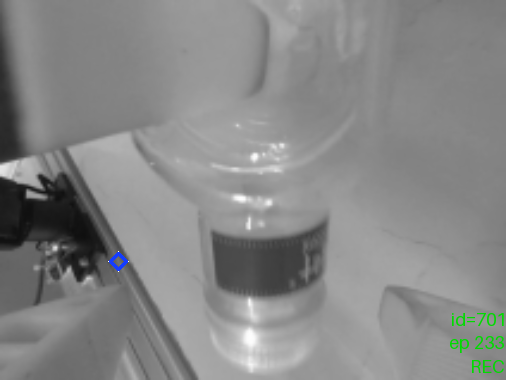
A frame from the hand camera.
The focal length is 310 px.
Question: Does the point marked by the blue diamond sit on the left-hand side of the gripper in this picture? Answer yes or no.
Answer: yes

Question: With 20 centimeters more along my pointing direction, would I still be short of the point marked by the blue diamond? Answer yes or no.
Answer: yes

